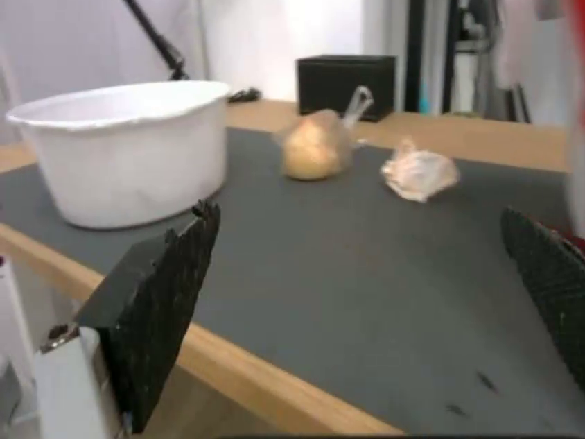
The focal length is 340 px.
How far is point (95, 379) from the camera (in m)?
0.062
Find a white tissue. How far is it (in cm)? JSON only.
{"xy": [416, 173], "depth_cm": 38.9}
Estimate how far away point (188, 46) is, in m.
1.028
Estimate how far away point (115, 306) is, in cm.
7.2
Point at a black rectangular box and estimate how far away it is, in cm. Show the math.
Position in the image: (329, 78)
Edges: (298, 87), (394, 89)
Apparent size = sqrt((394 - 298)^2 + (89 - 87)^2) = 96 px
Actual size: about 21.4 cm
Distance from the camera = focal length * actual size / apparent size = 340 * 21.4 / 96 = 75.8 cm
